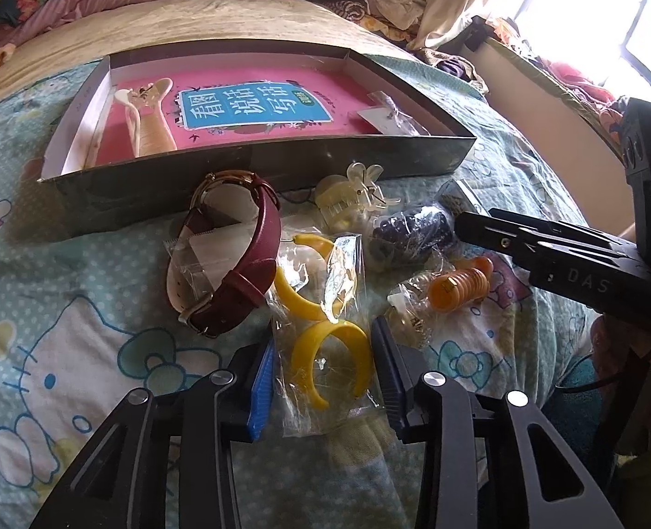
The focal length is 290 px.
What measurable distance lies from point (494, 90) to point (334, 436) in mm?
1951

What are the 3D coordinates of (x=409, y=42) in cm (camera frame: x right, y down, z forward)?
(50.1, -131.7, 126.5)

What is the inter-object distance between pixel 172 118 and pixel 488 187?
0.938 feet

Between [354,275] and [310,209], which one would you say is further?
[310,209]

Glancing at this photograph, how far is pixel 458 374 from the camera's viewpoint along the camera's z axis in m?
0.131

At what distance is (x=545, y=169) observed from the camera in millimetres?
380

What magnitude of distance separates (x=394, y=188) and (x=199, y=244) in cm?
13.9

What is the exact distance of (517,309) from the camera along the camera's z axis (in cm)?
16.1

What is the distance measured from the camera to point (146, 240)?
0.382 feet

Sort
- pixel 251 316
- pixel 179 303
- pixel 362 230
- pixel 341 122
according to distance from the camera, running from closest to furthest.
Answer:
1. pixel 179 303
2. pixel 251 316
3. pixel 362 230
4. pixel 341 122

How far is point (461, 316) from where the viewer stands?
0.509 feet

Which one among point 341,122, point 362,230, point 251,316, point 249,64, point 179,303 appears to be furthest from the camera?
point 249,64

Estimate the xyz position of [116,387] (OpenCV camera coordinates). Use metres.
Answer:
(-0.081, 0.048, 0.081)

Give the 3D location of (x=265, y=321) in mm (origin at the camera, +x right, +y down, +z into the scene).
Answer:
(-25, 24, 117)

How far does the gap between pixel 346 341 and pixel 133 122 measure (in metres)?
0.166

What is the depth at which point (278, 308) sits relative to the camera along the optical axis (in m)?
0.108

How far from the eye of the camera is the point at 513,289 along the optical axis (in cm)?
16.8

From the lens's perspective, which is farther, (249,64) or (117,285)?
(249,64)

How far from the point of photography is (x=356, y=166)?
5.74 inches

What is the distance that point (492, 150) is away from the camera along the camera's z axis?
303 mm

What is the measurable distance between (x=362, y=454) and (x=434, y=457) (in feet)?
0.198

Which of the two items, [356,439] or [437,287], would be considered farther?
[437,287]

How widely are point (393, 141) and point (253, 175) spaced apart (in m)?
0.091
